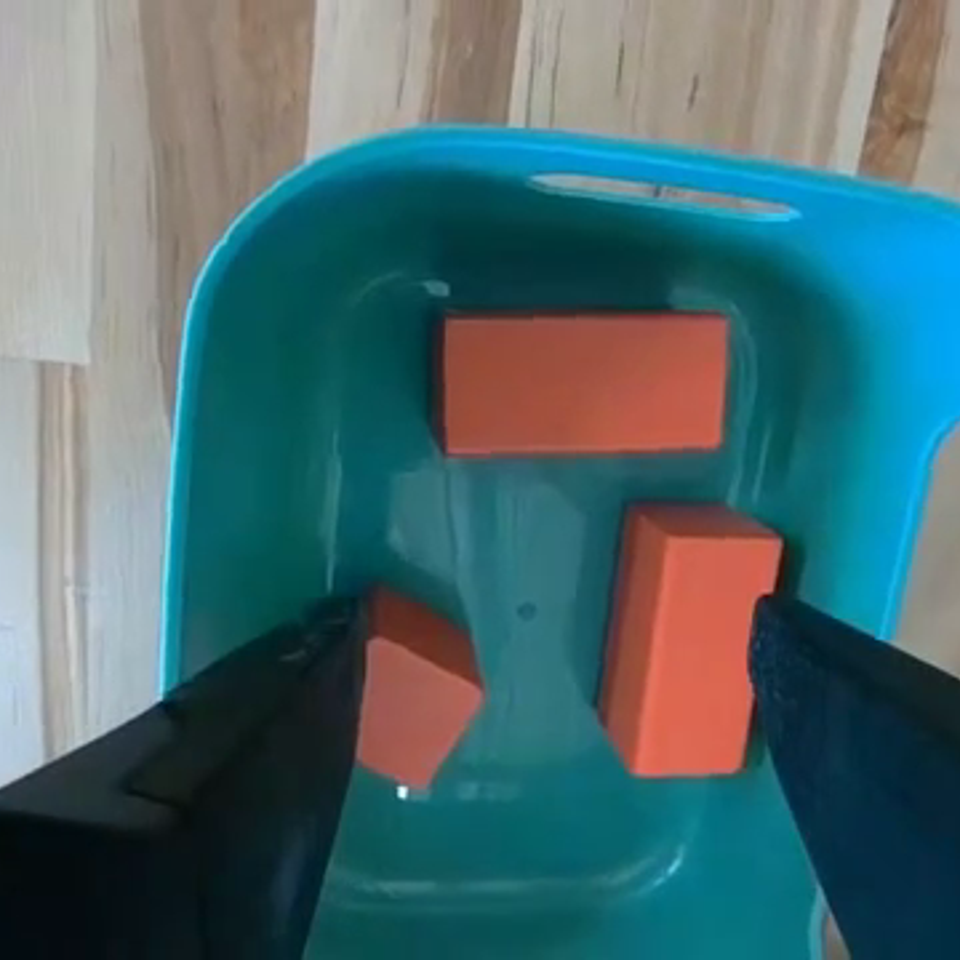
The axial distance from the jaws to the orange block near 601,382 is eight centimetres.
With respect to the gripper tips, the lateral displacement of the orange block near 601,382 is one centimetre to the right.
